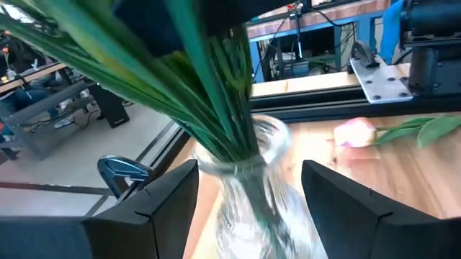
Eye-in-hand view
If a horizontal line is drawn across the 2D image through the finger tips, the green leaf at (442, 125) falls above it.
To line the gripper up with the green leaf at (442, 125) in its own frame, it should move 0.23 meters to the right and 0.03 meters down.
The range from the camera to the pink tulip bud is 0.27 meters.
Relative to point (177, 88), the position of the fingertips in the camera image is lower.
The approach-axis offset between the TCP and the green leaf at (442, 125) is 0.15 meters.
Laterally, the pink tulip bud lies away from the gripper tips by 0.13 meters to the right.
